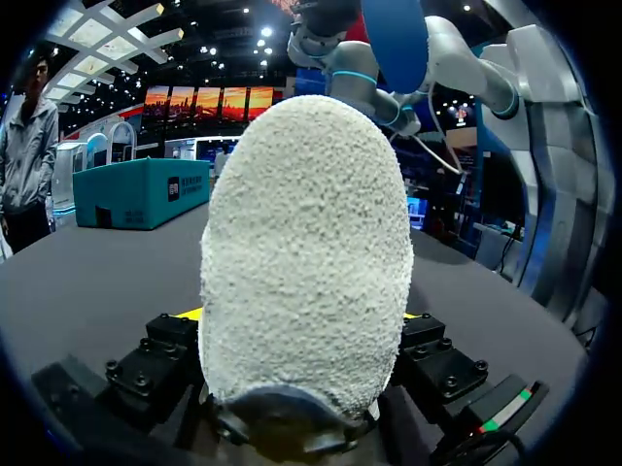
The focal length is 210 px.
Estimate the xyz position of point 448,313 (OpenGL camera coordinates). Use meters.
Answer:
(0.143, -0.080, -0.156)

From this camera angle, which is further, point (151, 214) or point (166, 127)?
point (166, 127)

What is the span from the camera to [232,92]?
4299mm

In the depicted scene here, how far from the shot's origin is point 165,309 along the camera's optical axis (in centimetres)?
14.0

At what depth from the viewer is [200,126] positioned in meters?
4.330

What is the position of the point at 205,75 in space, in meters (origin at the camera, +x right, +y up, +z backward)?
(-2.682, 4.271, -3.871)

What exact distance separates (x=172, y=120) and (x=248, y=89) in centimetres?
219.9

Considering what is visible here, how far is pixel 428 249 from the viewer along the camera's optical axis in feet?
1.087

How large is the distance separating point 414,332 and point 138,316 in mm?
192

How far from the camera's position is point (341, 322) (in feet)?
0.156

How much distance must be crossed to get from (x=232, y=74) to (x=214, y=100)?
0.911m

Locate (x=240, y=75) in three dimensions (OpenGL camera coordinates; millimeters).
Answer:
(-1712, 4219, -4129)

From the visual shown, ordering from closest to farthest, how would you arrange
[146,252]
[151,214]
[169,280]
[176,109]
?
[169,280]
[146,252]
[151,214]
[176,109]

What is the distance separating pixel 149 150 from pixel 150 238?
5.785 metres

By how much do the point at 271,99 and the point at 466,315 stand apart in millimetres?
5830

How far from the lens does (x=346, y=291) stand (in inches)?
1.94

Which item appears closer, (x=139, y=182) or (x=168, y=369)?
(x=168, y=369)

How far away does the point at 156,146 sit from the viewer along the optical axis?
159.71 inches

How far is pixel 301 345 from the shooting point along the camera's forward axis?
0.046m

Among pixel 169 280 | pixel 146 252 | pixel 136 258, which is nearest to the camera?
pixel 169 280

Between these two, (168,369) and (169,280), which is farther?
(169,280)

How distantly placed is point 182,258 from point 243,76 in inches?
234.27

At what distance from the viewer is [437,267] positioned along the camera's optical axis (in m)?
0.261
